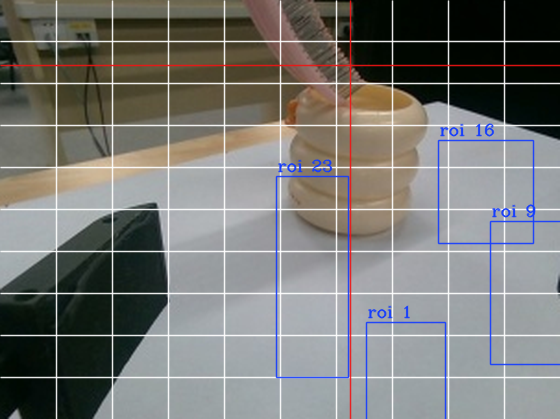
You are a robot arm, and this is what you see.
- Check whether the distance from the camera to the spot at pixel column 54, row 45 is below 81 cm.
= no
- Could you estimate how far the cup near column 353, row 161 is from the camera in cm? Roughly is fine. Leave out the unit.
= 28
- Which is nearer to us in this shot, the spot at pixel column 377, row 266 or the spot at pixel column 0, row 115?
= spot at pixel column 377, row 266
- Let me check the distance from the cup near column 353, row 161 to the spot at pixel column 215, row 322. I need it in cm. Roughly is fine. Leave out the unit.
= 14
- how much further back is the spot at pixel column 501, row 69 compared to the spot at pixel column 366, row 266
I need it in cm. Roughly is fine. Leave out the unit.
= 70
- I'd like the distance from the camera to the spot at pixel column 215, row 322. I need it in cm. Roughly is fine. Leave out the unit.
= 24
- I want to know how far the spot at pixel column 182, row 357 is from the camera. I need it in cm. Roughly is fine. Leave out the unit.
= 22
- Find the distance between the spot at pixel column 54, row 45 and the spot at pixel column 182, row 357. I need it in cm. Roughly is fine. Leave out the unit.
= 142
